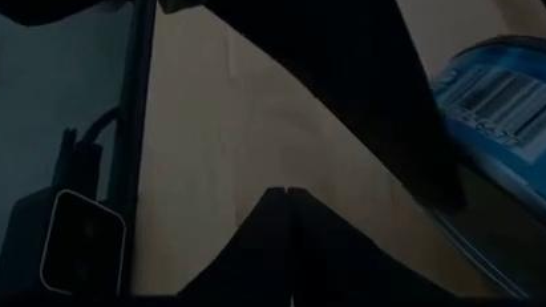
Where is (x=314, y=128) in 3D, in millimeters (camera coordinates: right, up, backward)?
(19, 12, -212)

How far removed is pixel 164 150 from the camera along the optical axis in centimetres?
24.0

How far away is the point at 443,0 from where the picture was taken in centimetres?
22.0

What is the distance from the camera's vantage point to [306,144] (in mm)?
209

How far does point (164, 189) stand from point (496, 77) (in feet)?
0.563

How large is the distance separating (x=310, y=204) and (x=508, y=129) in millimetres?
43

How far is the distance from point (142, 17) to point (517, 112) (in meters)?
0.279

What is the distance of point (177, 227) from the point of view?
0.213 meters

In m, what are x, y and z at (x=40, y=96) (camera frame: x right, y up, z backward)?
(-0.983, 0.240, -1.742)

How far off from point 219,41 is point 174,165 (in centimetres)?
8.6

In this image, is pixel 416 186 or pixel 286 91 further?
pixel 286 91

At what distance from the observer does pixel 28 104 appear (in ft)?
5.721

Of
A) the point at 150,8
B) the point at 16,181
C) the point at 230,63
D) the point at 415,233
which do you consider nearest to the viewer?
the point at 415,233

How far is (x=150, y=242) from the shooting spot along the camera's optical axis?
0.214m

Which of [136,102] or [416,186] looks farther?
[136,102]

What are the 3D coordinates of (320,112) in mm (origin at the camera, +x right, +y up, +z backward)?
(23, 20, -214)

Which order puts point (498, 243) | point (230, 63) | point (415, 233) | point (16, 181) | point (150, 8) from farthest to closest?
1. point (16, 181)
2. point (150, 8)
3. point (230, 63)
4. point (415, 233)
5. point (498, 243)

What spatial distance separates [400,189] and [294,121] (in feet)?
0.205

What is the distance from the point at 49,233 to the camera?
16.9 centimetres

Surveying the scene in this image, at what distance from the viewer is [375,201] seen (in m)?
0.184

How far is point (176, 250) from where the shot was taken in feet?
0.679

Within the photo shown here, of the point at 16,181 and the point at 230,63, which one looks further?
the point at 16,181

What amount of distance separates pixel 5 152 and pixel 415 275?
193.0 centimetres
